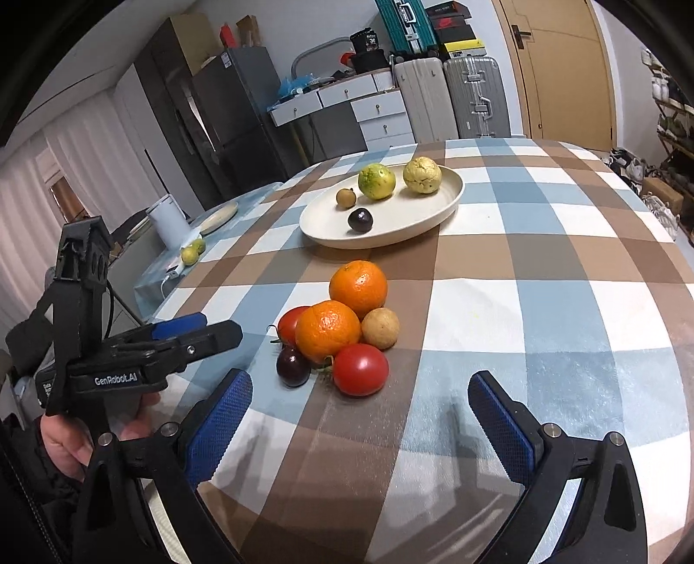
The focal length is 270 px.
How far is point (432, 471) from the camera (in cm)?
11.2
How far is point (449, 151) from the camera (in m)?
0.441
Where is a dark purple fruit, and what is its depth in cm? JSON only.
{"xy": [292, 367], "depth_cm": 16.5}
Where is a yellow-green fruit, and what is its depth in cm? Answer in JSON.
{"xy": [377, 179], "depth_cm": 30.8}
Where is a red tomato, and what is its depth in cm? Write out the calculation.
Position in the image: (360, 367)
Edges: (332, 370), (388, 370)
Apparent span = 388 - 332 = 56 px
Actual span ≈ 3.1 cm
Distance from the camera = focal length · actual span / apparent span = 270 · 3.1 / 56 = 14.9 cm
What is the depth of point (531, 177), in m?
0.287
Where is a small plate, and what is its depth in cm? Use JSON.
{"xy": [403, 216], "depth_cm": 28.9}
